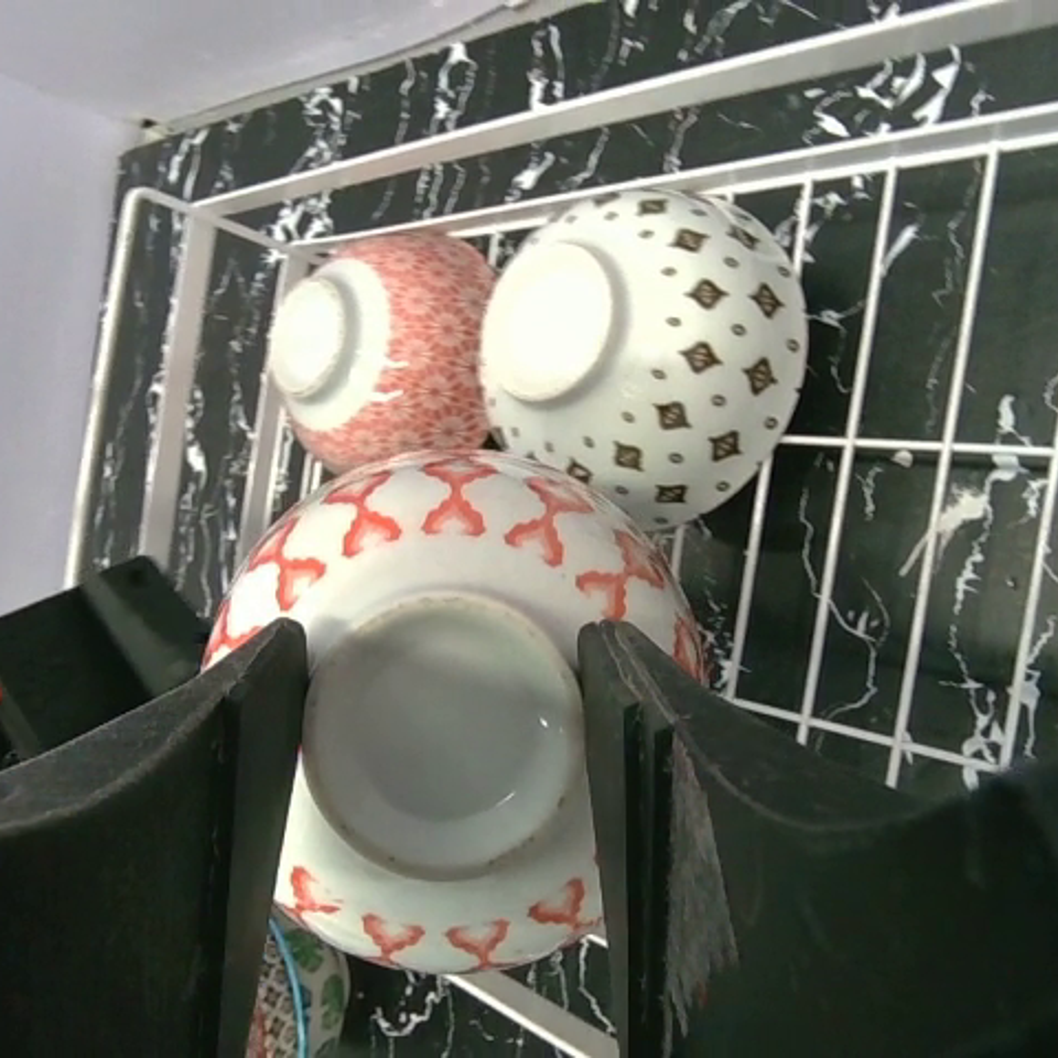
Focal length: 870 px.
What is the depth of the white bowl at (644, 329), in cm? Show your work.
True span ≈ 9.7 cm
Edges: (510, 263), (785, 422)
Span in pixels = √((785 - 510)² + (422 - 263)²) = 318 px
Depth = focal length × true span / span in pixels = 870 × 9.7 / 318 = 26.5 cm
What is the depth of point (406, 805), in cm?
14.0
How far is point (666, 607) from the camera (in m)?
0.16
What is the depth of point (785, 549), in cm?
31.3
